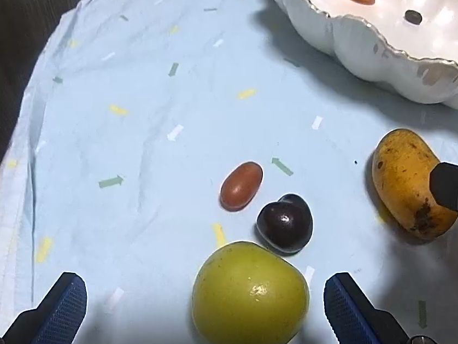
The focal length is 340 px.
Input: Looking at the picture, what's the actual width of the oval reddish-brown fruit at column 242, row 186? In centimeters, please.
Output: Roughly 1.8 cm.
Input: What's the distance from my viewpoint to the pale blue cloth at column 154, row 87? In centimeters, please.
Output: It's about 24.3 cm away.
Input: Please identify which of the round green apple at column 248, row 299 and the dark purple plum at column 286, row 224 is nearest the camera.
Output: Should be the round green apple.
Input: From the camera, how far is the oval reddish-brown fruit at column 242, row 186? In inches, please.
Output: The camera is 6.9 in from the oval reddish-brown fruit at column 242, row 186.
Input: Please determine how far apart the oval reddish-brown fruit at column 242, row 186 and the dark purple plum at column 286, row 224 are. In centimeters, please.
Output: About 3.4 cm.
